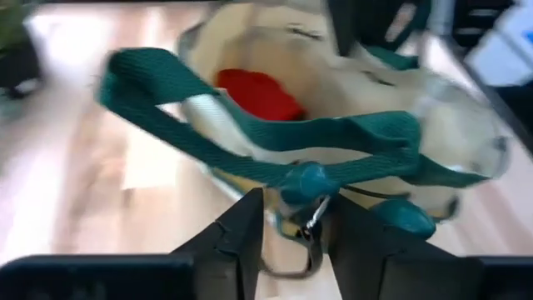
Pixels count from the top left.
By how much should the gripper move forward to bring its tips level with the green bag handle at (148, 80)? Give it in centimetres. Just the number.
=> 0.8
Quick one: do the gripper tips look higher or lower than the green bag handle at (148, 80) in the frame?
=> lower
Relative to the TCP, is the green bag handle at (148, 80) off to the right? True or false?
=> false
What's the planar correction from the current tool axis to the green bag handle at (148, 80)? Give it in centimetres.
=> left by 5.5, then up by 4.6
